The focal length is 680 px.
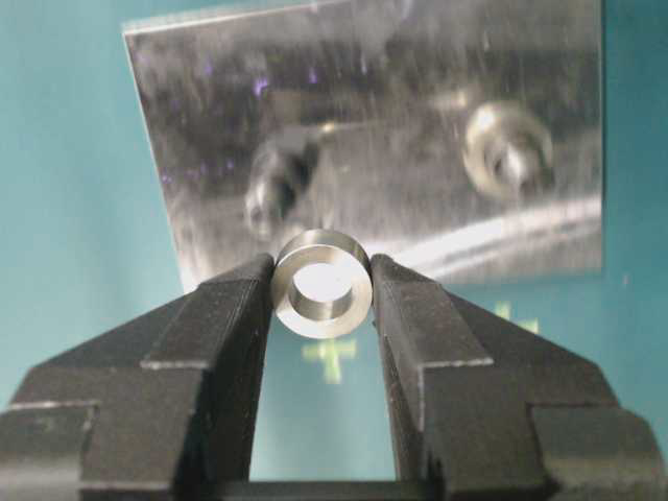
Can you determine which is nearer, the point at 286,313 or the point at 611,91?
the point at 286,313

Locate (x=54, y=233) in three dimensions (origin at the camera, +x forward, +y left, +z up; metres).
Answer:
(0.267, 0.108, 0.011)

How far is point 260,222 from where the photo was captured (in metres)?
0.178

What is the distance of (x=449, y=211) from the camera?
0.757ft

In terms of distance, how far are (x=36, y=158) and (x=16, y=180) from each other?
0.041ft

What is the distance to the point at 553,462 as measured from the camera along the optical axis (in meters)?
0.078

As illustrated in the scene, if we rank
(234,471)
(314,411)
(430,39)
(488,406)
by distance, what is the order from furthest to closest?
(314,411) > (430,39) > (234,471) > (488,406)

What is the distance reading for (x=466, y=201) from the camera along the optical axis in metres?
0.229

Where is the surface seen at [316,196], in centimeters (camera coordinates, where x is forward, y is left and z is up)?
(23.2, 0.4, 2.2)

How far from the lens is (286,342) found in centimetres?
28.1

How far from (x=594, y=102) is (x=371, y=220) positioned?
8.1cm

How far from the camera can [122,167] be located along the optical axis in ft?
0.839

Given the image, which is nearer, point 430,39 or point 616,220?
point 430,39

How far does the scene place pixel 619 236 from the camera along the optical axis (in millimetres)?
257

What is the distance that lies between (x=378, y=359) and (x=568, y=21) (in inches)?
5.75

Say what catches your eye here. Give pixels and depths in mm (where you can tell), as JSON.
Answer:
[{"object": "washer", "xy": [321, 284]}, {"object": "metal plate", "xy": [366, 136], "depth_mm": 224}]

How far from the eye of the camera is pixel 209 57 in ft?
0.712

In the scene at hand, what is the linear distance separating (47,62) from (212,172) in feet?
0.247
